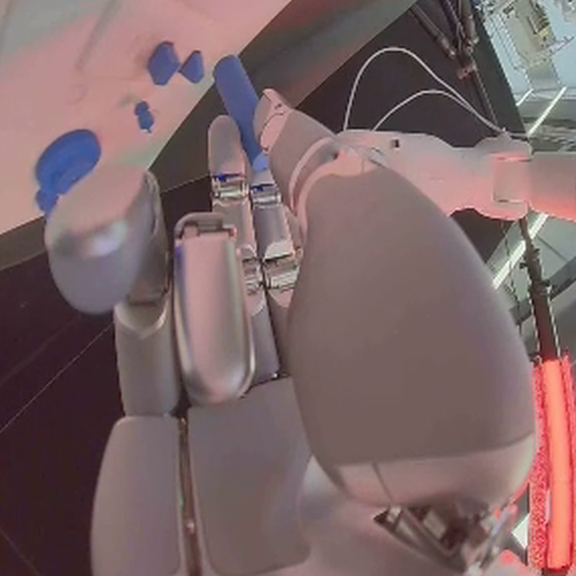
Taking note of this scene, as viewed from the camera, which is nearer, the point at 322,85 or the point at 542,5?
the point at 322,85

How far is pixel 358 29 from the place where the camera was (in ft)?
1.351

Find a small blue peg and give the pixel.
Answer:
[237,96]

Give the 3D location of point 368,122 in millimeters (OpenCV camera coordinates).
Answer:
(195, -321, 590)

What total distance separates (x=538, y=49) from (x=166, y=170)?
3.749 m

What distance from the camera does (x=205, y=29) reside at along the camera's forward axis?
0.179 m

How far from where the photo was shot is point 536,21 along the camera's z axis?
59.30 inches

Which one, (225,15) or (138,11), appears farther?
(225,15)

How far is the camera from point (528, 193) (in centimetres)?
31.8

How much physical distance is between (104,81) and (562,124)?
520.4cm

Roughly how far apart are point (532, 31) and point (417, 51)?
307.8 centimetres

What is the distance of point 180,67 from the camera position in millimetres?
199

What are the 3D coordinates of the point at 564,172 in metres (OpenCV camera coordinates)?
(0.421, -0.116, 0.259)

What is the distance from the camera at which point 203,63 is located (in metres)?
0.204

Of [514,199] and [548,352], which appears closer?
[514,199]

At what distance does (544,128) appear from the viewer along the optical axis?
2.673 meters

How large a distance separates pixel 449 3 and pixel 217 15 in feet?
2.234

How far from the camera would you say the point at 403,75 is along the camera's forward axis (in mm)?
532
